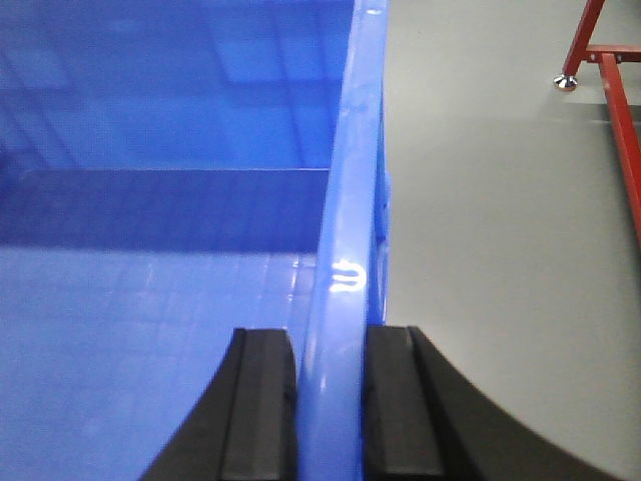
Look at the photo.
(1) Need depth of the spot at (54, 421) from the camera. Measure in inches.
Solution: 10.9 in
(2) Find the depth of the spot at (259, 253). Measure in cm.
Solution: 34.4 cm
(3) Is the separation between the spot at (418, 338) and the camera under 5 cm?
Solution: no
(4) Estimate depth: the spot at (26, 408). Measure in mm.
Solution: 301 mm
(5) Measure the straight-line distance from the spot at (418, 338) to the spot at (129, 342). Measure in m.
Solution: 0.244 m
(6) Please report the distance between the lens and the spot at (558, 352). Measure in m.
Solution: 1.107 m
